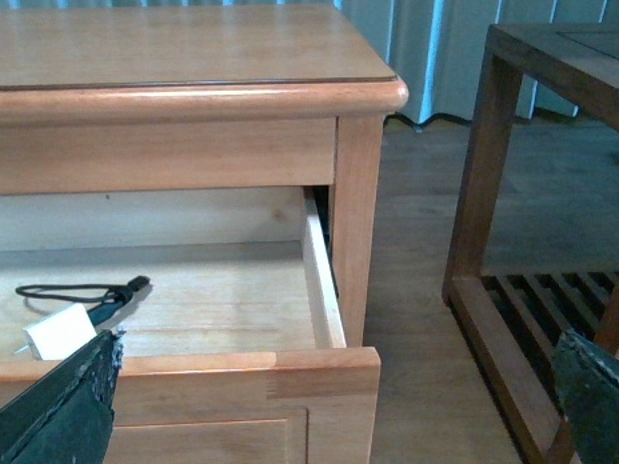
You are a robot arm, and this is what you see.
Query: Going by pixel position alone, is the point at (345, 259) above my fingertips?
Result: Yep.
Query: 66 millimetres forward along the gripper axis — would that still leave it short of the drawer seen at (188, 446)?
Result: Yep.
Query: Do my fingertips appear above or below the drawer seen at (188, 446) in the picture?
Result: Above.
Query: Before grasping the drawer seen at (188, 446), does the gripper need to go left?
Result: Yep.
